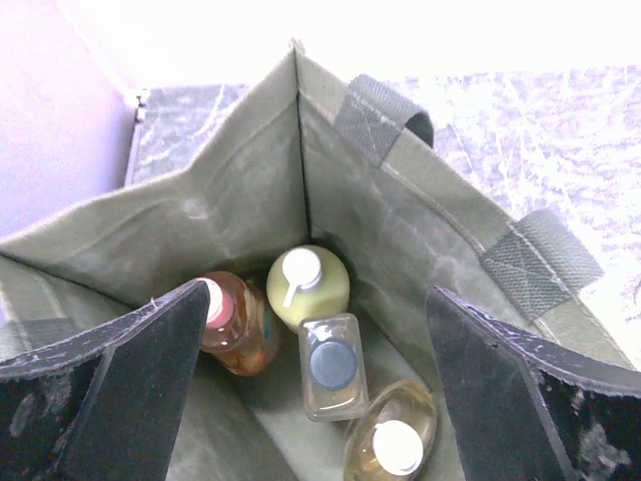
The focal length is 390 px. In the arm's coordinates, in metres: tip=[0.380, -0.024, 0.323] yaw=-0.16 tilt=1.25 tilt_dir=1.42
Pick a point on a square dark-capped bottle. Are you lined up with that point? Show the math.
Square dark-capped bottle: pixel (331, 366)
Going straight down, the gripper lands at: (330, 343)
Offset right in the image ≈ 0.001 m
Offset up in the image ≈ -0.016 m
Image right, in the arm's axes = (cos(yaw), sin(yaw)) = (cos(-0.16), sin(-0.16)) = (0.987, -0.159)
Image up, in the arm's axes = (-sin(yaw), cos(yaw)) = (0.159, 0.987)
Move = offset right · image right + offset up · image up = 0.001 · (0.987, -0.159) + (-0.016) · (0.159, 0.987) = (-0.002, -0.016) m
New position = tip + move = (0.380, -0.024) + (-0.002, -0.016) = (0.378, -0.040) m
Length of the move = √((-0.002)² + (-0.016)²) = 0.016 m
Lined up (within 0.02 m)? 0.016 < 0.02, so yes
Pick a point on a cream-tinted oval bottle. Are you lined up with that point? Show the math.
Cream-tinted oval bottle: pixel (396, 436)
Going straight down, the gripper lands at: (330, 343)
Offset right in the image ≈ 0.043 m
Offset up in the image ≈ -0.060 m
Image right, in the arm's axes = (cos(yaw), sin(yaw)) = (cos(-0.16), sin(-0.16)) = (0.987, -0.159)
Image up, in the arm's axes = (-sin(yaw), cos(yaw)) = (0.159, 0.987)
Move = offset right · image right + offset up · image up = 0.043 · (0.987, -0.159) + (-0.060) · (0.159, 0.987) = (0.033, -0.066) m
New position = tip + move = (0.380, -0.024) + (0.033, -0.066) = (0.413, -0.090) m
Length of the move = √(0.033² + (-0.066)²) = 0.074 m
Lined up (within 0.02 m)? 0.074 ≥ 0.02, so no
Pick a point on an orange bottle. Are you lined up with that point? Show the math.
Orange bottle: pixel (235, 325)
Going straight down, the gripper lands at: (330, 343)
Offset right in the image ≈ -0.070 m
Offset up in the image ≈ 0.014 m
Image right, in the arm's axes = (cos(yaw), sin(yaw)) = (cos(-0.16), sin(-0.16)) = (0.987, -0.159)
Image up, in the arm's axes = (-sin(yaw), cos(yaw)) = (0.159, 0.987)
Move = offset right · image right + offset up · image up = -0.070 · (0.987, -0.159) + 0.014 · (0.159, 0.987) = (-0.067, 0.025) m
New position = tip + move = (0.380, -0.024) + (-0.067, 0.025) = (0.313, 0.001) m
Length of the move = √((-0.067)² + 0.025²) = 0.072 m
Lined up (within 0.02 m)? 0.072 ≥ 0.02, so no
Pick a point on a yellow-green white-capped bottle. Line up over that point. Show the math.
Yellow-green white-capped bottle: pixel (305, 286)
Going straight down, the gripper lands at: (330, 343)
Offset right in the image ≈ -0.019 m
Offset up in the image ≈ 0.045 m
Image right, in the arm's axes = (cos(yaw), sin(yaw)) = (cos(-0.16), sin(-0.16)) = (0.987, -0.159)
Image up, in the arm's axes = (-sin(yaw), cos(yaw)) = (0.159, 0.987)
Move = offset right · image right + offset up · image up = -0.019 · (0.987, -0.159) + 0.045 · (0.159, 0.987) = (-0.012, 0.047) m
New position = tip + move = (0.380, -0.024) + (-0.012, 0.047) = (0.368, 0.023) m
Length of the move = √((-0.012)² + 0.047²) = 0.049 m
Lined up already (within 0.02 m)? 0.049 ≥ 0.02, so no
